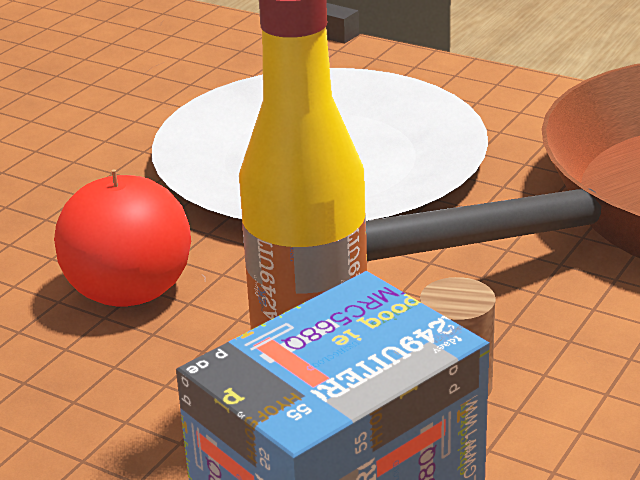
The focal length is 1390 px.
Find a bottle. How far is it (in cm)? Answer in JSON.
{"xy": [299, 171], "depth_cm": 63.2}
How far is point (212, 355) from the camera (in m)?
0.503
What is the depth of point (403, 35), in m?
2.535
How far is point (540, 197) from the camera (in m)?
0.805
